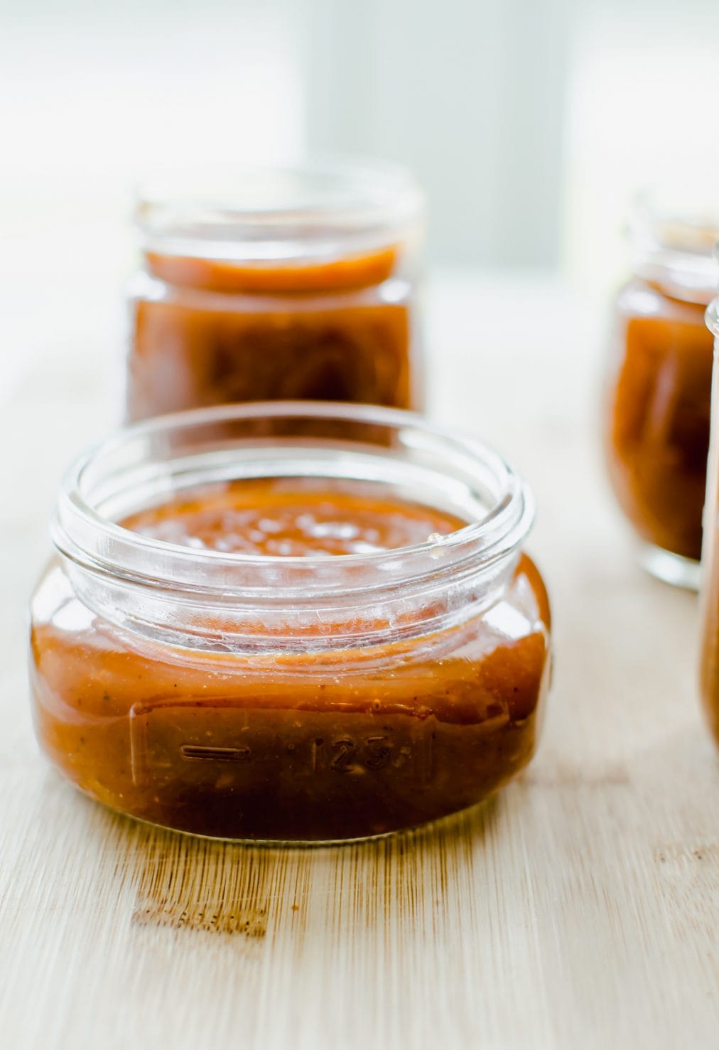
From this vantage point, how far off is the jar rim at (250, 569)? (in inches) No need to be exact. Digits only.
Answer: 14
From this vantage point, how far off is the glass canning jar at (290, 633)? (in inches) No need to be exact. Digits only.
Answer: 14
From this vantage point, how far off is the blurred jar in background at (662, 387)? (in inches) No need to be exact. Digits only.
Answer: 18
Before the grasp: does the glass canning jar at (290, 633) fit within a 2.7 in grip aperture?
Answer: no
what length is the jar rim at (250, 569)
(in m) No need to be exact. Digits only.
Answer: 0.09
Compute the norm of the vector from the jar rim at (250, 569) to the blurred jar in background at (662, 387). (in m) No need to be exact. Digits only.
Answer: 0.14
